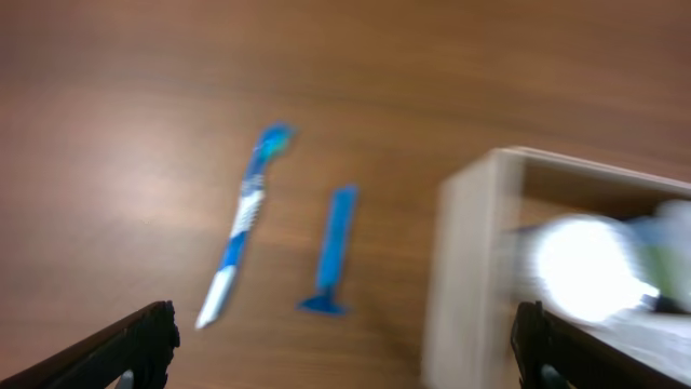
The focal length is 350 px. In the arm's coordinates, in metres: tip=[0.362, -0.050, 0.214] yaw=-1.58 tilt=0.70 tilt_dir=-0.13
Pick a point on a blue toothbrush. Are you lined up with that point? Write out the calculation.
Blue toothbrush: pixel (272, 144)
Going straight down, the gripper lands at: (318, 292)
Offset right in the picture ≈ -0.048 m
Offset up in the picture ≈ 0.137 m
Picture right, in the arm's axes = (cos(yaw), sin(yaw)) = (cos(-1.58), sin(-1.58)) = (-0.009, -1.000)
Picture up, in the arm's axes = (-sin(yaw), cos(yaw)) = (1.000, -0.009)
Move = offset right × picture right + offset up × picture up = -0.048 × (-0.009, -1.000) + 0.137 × (1.000, -0.009) = (0.137, 0.047) m
Target = tip + move = (0.362, -0.050) + (0.137, 0.047) = (0.499, -0.003) m
Distance to move = √(0.137² + 0.047²) = 0.145 m
Lined up (within 0.02 m)? 0.145 ≥ 0.02, so no
